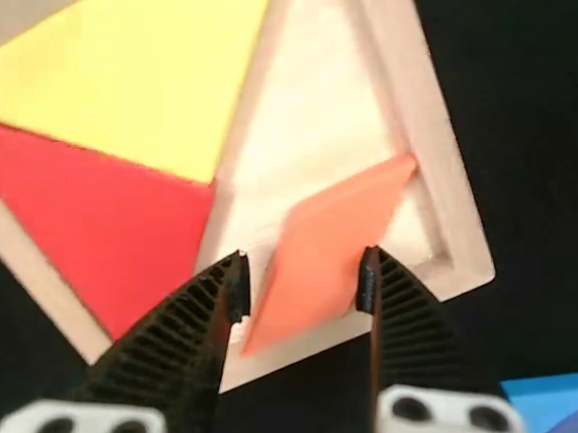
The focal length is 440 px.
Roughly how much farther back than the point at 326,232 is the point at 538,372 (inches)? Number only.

1.0

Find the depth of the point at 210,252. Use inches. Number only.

5.3

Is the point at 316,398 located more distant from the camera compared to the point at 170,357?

Yes.

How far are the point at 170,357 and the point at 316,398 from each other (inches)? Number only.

3.2

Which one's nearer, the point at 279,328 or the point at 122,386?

point at 122,386

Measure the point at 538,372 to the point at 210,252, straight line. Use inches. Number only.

4.8

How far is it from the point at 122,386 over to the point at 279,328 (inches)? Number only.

2.6

